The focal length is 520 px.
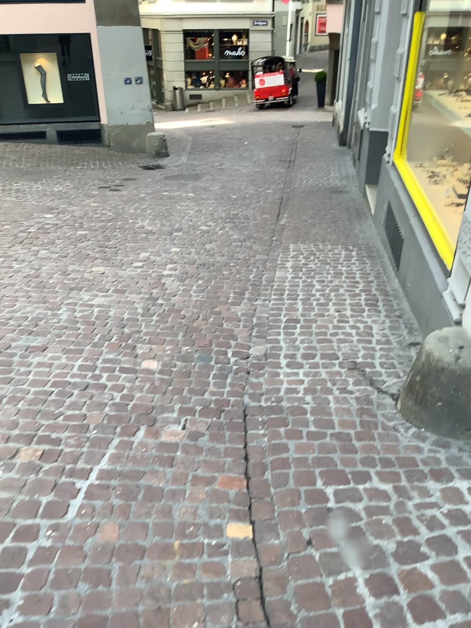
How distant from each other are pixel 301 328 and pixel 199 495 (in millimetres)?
1690

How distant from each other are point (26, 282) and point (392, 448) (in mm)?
3191

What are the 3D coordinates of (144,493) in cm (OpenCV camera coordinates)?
(-36, 74, 208)

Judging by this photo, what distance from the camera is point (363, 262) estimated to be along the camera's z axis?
4.74 m

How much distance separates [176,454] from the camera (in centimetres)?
232

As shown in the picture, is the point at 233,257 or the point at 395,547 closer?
the point at 395,547

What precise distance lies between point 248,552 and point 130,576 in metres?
0.40

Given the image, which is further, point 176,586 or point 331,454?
point 331,454

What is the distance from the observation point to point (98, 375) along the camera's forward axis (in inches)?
115

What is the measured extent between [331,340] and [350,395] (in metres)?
0.65

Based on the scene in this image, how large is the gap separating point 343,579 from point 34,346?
231 centimetres

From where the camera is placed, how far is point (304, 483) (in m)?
2.14

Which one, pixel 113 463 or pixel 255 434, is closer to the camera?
pixel 113 463

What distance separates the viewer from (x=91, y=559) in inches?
69.9

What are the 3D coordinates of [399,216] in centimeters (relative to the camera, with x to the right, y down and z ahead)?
(142, -79, 450)

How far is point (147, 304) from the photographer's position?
12.8ft

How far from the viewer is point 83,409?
2.61 metres

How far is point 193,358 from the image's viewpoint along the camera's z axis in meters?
3.16

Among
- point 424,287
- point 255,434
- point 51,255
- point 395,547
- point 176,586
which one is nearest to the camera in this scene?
point 176,586

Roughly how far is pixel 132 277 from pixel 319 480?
2760mm

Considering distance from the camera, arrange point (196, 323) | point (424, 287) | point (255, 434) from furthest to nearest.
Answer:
point (196, 323), point (424, 287), point (255, 434)

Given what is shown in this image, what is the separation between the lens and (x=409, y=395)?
2529 millimetres

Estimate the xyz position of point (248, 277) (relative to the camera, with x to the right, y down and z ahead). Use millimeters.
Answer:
(114, -256, 4469)
